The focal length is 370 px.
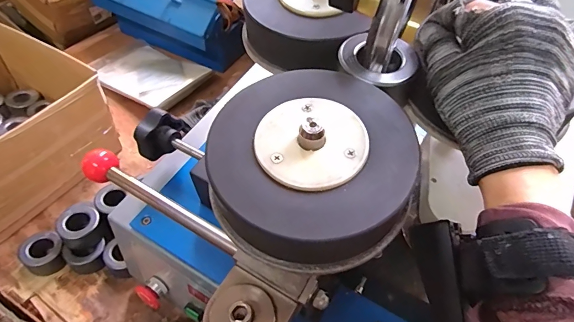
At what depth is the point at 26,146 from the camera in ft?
1.873

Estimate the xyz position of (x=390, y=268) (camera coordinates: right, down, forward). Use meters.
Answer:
(0.098, 0.101, 0.346)

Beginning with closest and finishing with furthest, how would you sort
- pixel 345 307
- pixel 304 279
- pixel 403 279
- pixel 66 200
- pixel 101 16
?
pixel 304 279, pixel 403 279, pixel 345 307, pixel 66 200, pixel 101 16

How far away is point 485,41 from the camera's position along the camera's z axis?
0.713 ft

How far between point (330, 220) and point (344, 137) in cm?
5.8

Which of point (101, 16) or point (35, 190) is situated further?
point (101, 16)

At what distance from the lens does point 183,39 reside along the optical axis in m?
0.874

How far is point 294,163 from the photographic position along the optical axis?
22.5 centimetres

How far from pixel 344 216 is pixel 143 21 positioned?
2.862 feet

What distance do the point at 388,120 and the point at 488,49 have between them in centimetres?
6.9

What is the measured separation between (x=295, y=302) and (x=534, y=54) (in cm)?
22.9

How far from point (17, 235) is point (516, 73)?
73.5 cm

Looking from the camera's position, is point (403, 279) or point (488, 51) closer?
point (488, 51)

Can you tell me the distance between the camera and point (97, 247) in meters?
0.594

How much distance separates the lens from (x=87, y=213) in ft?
1.946

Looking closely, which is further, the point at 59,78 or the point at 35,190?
the point at 59,78

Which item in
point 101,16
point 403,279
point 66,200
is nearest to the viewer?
point 403,279

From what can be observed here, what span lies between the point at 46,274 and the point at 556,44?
0.691 metres

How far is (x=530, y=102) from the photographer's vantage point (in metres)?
0.209

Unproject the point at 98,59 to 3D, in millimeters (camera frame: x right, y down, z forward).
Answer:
(-476, -257, 954)

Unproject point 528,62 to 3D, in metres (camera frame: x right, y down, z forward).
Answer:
(0.136, -0.056, 0.209)

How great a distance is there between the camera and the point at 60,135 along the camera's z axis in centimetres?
61.9

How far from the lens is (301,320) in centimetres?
39.1
